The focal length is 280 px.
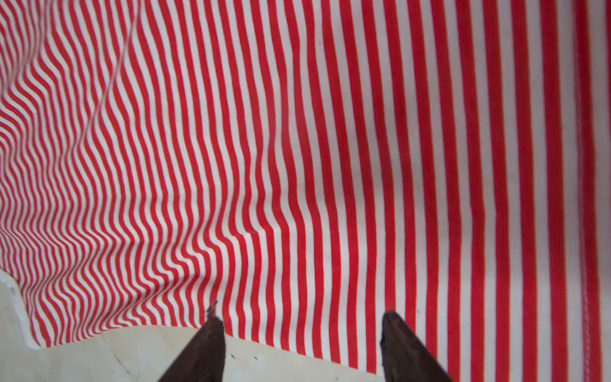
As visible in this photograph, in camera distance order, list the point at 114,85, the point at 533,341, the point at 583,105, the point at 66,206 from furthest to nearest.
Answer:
the point at 66,206
the point at 114,85
the point at 533,341
the point at 583,105

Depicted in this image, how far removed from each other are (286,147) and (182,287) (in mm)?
118

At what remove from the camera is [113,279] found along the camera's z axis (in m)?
0.219

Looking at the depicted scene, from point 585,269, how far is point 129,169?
9.83 inches

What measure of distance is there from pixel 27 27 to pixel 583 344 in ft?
1.230

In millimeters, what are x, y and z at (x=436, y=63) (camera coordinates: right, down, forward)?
(56, -52, 119)

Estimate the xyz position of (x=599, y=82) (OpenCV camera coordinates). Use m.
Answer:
(0.109, -0.038, 0.104)

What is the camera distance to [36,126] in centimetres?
21.7

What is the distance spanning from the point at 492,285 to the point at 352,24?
0.420 feet

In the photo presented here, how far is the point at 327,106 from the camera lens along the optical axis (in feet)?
0.455

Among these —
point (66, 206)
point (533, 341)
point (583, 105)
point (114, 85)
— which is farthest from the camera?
point (66, 206)

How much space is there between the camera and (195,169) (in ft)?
0.572

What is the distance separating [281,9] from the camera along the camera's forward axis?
13.6 centimetres

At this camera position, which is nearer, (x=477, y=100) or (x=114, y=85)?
(x=477, y=100)

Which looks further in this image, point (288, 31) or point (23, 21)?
point (23, 21)

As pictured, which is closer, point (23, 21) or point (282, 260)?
point (282, 260)

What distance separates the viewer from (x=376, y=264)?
0.147 m

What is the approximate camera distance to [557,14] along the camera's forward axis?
0.103 meters

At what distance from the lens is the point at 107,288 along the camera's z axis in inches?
8.83

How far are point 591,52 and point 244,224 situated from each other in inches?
6.71

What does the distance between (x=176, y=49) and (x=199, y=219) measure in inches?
3.85

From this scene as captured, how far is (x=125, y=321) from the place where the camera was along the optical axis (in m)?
0.222

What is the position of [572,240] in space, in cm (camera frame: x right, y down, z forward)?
(10.8, 1.8, 11.7)
